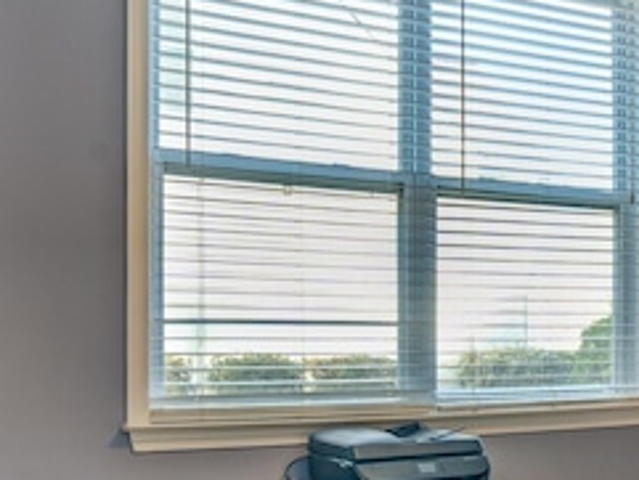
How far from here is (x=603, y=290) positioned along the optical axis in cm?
329

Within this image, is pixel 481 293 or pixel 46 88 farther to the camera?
pixel 481 293

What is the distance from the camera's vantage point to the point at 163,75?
2.65m

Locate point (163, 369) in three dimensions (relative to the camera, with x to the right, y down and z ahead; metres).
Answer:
(-0.41, 0.34, 2.59)

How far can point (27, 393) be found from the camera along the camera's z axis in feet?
7.98

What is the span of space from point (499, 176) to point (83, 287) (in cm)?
135

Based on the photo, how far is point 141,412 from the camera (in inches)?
99.4

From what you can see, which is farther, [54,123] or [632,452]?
[632,452]

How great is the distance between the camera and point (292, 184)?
279 cm

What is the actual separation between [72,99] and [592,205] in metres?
1.73

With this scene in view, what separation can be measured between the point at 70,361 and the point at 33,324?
129 millimetres

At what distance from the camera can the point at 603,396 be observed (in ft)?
10.6

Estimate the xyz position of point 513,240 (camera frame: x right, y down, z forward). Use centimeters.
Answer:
(62, 0, 313)

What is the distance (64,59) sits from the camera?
254 cm

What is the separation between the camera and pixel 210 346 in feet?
8.69

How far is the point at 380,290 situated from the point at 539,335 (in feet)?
2.01

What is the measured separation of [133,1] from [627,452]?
2120 mm

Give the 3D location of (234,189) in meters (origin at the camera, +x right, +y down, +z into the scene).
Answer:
(-0.23, -0.13, 2.72)

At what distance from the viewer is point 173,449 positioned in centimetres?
257

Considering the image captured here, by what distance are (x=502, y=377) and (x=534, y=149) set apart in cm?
75

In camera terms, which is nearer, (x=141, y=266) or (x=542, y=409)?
(x=141, y=266)
